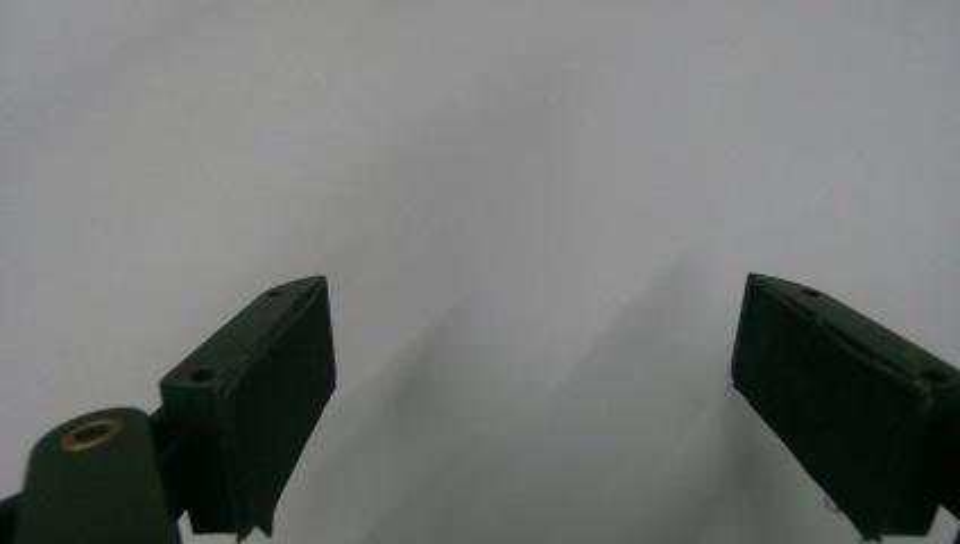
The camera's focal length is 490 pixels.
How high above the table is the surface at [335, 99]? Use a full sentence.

The surface at [335, 99] is 0.0 centimetres above the table.

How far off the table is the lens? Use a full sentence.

The camera is 11.8 centimetres above the table.

